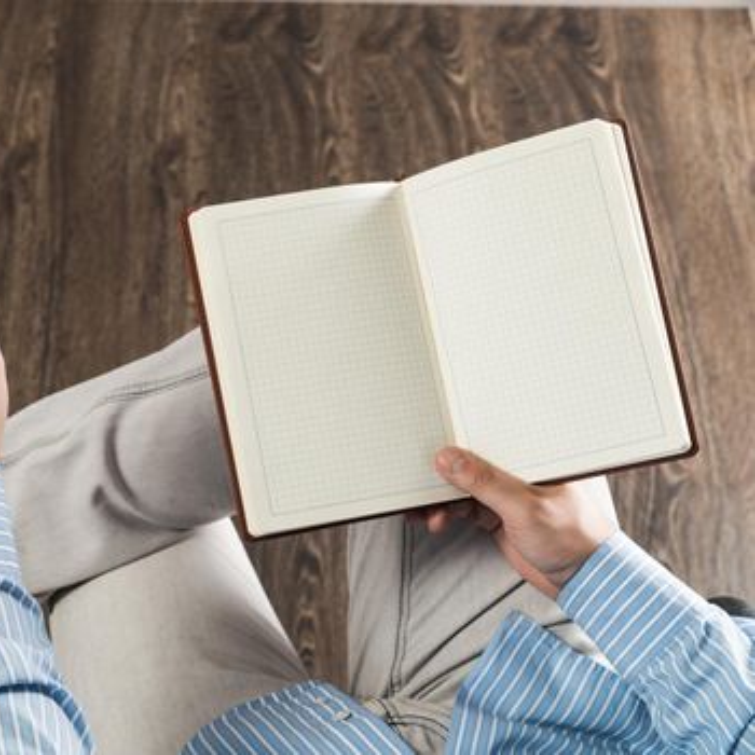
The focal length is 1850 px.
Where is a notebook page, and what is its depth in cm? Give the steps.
Position in the image: (544, 307)
Endpoints: (501, 147), (592, 467)
Span in pixels = sqrt((592 - 501)**2 + (467 - 147)**2) = 333 px
True span ~ 21.2 cm
Distance = focal length * true span / span in pixels = 1850 * 21.2 / 333 = 117.8 cm
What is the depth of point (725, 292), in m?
1.847
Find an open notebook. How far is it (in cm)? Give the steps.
Position in the image: (436, 328)
Endpoints: (212, 372), (656, 285)
Span in pixels = sqrt((656 - 212)**2 + (372 - 285)**2) = 452 px
True span ~ 29.5 cm
Distance = focal length * true span / span in pixels = 1850 * 29.5 / 452 = 120.7 cm
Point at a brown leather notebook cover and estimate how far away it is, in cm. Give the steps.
Position in the image: (594, 473)
Endpoints: (218, 400), (676, 339)
Span in pixels = sqrt((676 - 218)**2 + (400 - 339)**2) = 462 px
True span ~ 28.9 cm
Distance = focal length * true span / span in pixels = 1850 * 28.9 / 462 = 115.7 cm
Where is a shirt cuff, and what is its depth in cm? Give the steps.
Position in the image: (630, 605)
Endpoints: (579, 570), (680, 637)
Span in pixels = sqrt((680 - 579)**2 + (637 - 570)**2) = 121 px
True span ~ 7.5 cm
Distance = focal length * true span / span in pixels = 1850 * 7.5 / 121 = 114.7 cm
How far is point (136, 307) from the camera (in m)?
1.832
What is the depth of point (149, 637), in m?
1.287
